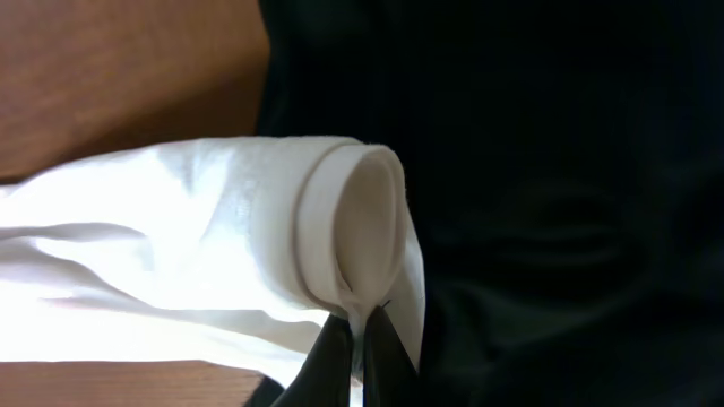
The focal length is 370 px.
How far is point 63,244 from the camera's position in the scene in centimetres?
19.2

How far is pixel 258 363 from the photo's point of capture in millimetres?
183

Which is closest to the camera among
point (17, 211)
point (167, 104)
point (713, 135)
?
point (713, 135)

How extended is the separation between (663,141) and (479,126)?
0.067m

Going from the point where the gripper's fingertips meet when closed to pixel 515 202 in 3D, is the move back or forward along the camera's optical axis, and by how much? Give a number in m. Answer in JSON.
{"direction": "forward", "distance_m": 0.057}

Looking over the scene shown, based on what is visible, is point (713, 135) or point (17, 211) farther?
point (17, 211)

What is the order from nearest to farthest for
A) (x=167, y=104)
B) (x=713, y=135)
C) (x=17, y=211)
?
(x=713, y=135) → (x=167, y=104) → (x=17, y=211)

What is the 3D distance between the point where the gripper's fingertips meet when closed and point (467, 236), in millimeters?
81

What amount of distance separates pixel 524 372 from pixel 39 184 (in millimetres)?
256

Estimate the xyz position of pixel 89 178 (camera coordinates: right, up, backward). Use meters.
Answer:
(-0.131, 0.012, -0.177)

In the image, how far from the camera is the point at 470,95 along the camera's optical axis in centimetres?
14.5

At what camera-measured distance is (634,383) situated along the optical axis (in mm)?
153

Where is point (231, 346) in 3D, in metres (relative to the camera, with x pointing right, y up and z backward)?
(-0.063, -0.072, -0.181)

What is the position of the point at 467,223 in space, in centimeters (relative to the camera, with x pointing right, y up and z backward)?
(4.7, -0.9, -15.7)

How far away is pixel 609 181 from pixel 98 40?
0.232 meters

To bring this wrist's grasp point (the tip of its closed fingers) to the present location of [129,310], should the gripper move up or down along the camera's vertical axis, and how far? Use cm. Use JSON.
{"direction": "down", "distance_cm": 2.1}

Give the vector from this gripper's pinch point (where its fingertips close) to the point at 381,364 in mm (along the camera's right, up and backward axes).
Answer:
(4, 6, 30)

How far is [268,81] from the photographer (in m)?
0.157

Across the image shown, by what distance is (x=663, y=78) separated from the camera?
0.424ft

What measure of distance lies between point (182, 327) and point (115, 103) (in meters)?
0.114

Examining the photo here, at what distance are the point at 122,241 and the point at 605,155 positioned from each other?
221mm

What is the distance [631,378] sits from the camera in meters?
0.152

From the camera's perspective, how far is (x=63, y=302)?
0.656 ft

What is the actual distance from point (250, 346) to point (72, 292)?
0.346ft

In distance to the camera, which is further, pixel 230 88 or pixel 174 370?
pixel 174 370

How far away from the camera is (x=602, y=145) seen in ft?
0.464
